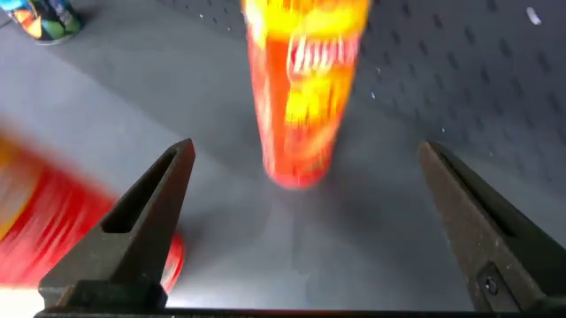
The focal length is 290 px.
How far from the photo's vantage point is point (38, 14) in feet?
1.121

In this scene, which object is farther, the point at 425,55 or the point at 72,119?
the point at 72,119

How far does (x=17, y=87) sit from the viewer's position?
35.6cm

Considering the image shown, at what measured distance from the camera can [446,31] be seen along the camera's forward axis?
230 millimetres

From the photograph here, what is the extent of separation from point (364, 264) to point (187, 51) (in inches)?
12.78

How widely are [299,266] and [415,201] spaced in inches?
4.81

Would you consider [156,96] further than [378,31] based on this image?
Yes

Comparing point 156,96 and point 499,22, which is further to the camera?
point 156,96

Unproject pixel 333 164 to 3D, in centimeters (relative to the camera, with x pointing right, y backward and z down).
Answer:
(5.4, -28.7, 0.2)

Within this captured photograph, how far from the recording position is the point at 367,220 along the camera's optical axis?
0.259m

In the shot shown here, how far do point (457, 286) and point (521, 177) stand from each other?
0.439ft

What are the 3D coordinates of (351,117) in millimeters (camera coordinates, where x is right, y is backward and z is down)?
(79, -314, -49)

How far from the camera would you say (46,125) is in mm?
324

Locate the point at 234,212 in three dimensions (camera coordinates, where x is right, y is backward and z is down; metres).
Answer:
(-0.040, -0.265, 0.045)

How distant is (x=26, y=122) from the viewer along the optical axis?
0.328m

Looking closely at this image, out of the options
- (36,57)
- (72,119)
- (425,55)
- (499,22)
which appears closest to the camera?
(499,22)

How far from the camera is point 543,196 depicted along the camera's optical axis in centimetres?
26.8

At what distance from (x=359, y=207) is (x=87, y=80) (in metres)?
0.351

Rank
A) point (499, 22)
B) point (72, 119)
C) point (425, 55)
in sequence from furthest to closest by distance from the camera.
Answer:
point (72, 119) → point (425, 55) → point (499, 22)

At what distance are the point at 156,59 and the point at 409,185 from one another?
33.2cm

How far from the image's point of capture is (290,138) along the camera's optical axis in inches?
7.54

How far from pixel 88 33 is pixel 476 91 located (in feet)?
1.558

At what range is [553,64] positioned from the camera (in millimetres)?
206
